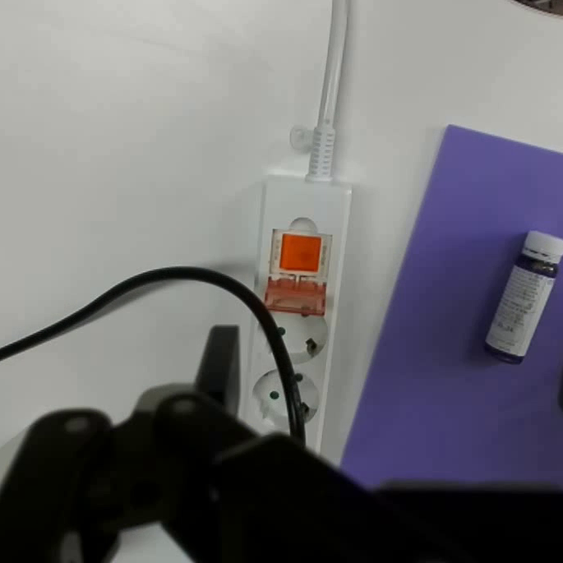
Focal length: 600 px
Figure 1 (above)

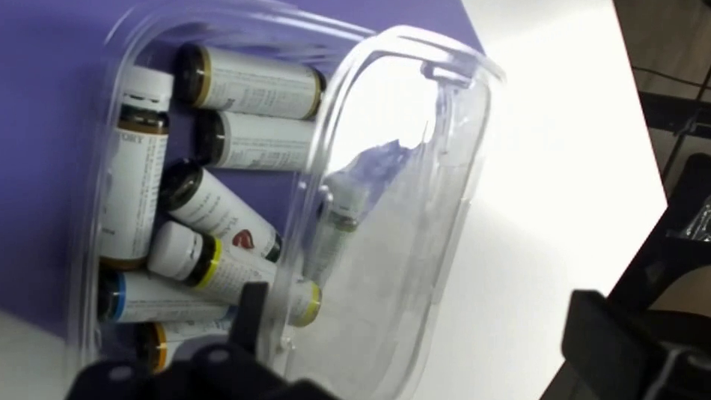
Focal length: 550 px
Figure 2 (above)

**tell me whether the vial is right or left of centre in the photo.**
left

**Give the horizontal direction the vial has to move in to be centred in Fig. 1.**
left

